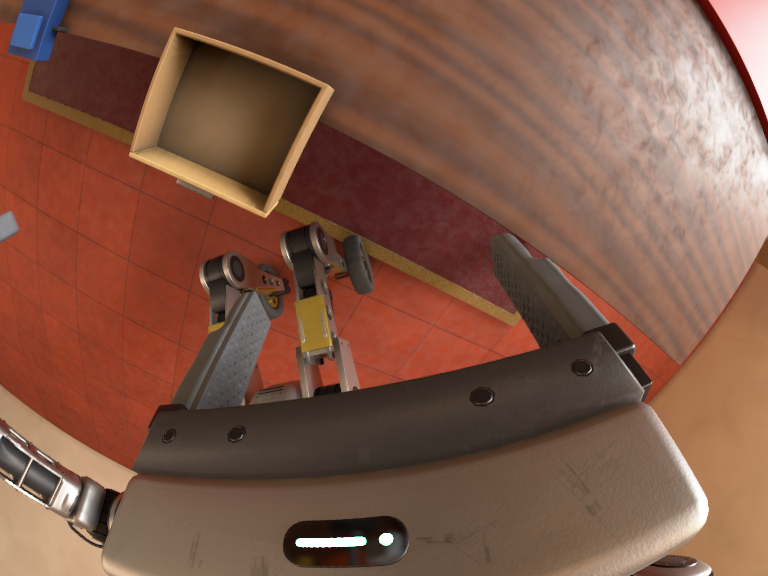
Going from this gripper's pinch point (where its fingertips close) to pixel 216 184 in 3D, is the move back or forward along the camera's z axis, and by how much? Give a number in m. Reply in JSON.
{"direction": "forward", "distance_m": 0.161}

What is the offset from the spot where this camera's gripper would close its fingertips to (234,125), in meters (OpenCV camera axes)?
(-0.159, -0.176, 0.161)

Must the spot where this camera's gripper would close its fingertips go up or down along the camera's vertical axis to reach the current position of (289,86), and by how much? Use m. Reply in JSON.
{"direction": "up", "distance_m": 0.209}

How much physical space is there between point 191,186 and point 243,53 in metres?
0.15

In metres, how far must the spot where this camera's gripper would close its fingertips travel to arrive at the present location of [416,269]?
1.13

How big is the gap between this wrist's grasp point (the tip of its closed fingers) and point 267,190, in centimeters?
26.2

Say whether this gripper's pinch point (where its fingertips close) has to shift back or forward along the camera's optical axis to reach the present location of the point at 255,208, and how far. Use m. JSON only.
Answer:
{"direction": "forward", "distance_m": 0.163}

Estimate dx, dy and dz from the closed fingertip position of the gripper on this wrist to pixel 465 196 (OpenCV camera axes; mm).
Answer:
(102, -106, 228)

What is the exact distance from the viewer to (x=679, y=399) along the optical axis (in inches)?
69.03

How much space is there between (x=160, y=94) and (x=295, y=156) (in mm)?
174

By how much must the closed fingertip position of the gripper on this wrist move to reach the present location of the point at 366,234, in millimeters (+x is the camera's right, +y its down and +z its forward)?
(-58, -189, 1042)

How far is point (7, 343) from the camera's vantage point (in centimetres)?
137.4

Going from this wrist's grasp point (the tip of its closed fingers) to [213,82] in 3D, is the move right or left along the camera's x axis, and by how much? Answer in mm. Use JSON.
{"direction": "left", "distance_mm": 182}

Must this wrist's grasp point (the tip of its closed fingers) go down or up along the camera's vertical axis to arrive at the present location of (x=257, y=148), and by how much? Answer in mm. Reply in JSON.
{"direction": "up", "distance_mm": 151}

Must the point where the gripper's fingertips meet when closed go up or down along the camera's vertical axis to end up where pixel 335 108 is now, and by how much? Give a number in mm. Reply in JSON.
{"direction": "up", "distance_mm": 190}

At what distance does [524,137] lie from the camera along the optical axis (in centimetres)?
34.6

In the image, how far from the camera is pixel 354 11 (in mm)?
269

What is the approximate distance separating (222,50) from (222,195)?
167 millimetres

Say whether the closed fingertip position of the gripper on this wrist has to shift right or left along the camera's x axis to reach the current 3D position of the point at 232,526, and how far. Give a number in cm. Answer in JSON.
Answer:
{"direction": "left", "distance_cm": 2.1}

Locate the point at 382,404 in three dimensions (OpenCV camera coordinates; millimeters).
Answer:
(0, 22, 62)
